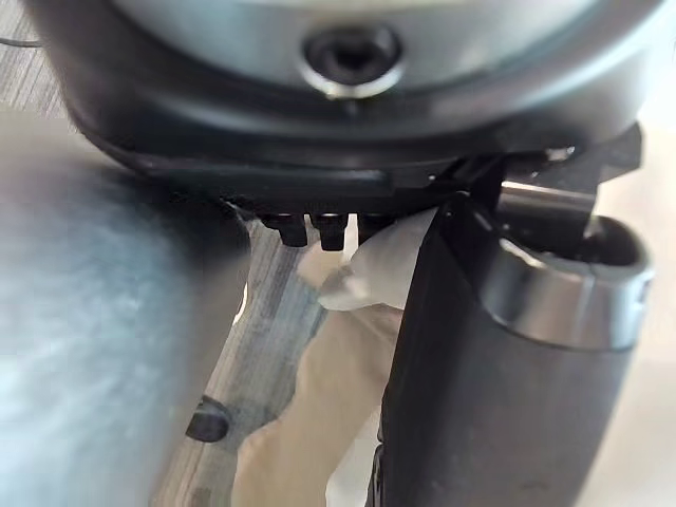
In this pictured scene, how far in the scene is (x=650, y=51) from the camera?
0.04 meters

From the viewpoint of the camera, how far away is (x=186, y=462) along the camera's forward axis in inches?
23.61

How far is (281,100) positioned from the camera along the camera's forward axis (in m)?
0.04

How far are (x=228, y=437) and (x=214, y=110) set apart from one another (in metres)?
0.69

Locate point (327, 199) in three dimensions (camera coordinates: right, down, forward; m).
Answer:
(-0.006, -0.018, 0.077)

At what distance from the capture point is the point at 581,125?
4.7 centimetres

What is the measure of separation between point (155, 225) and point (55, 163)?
0.02m

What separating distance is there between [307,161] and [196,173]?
0.078 ft

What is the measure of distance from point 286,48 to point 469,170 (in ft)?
0.12

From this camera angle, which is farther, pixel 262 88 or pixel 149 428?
pixel 149 428

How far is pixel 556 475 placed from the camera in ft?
0.17

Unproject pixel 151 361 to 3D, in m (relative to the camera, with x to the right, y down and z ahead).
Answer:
(-0.042, 0.019, 0.067)

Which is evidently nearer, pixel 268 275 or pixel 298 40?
pixel 298 40

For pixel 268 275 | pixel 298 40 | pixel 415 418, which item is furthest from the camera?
pixel 268 275

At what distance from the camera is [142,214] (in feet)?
0.23

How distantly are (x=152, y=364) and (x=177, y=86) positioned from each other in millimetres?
55

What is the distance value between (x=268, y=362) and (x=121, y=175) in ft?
1.92

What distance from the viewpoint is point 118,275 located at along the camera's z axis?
0.207ft

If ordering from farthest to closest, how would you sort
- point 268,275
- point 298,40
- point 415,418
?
point 268,275 → point 415,418 → point 298,40

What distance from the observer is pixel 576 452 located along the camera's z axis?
0.166 feet

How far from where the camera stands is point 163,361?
69 mm

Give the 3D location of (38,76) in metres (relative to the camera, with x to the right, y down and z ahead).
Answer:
(-0.492, -0.307, 0.478)
